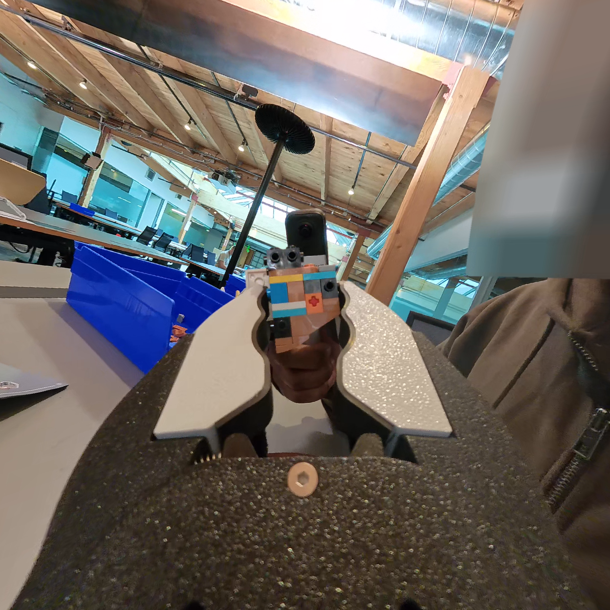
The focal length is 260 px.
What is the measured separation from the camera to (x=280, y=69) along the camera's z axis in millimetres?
2066

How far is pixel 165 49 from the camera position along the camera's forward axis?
2133 mm

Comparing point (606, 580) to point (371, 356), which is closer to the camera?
point (371, 356)

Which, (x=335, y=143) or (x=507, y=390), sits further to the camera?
(x=335, y=143)

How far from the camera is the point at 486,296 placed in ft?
9.777

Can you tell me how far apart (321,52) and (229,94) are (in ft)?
6.755

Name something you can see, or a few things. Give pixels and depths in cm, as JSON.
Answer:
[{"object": "lego assembly", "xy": [302, 305], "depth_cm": 11.6}, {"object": "blue bin", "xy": [122, 307], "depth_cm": 34.1}]

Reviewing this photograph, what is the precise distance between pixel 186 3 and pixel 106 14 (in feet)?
2.339

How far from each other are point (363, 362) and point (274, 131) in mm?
1941

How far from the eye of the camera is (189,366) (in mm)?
80

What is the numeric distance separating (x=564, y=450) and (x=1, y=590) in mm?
333

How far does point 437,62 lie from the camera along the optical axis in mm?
1819

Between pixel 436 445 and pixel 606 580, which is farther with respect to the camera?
pixel 606 580

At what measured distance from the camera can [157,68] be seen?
11.280 feet

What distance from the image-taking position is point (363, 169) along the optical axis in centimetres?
465.4

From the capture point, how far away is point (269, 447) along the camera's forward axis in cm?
27.7

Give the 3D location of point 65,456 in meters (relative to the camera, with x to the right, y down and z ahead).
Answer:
(-0.167, 0.105, 0.178)

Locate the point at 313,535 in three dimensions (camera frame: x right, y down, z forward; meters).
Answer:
(0.001, 0.039, 0.043)
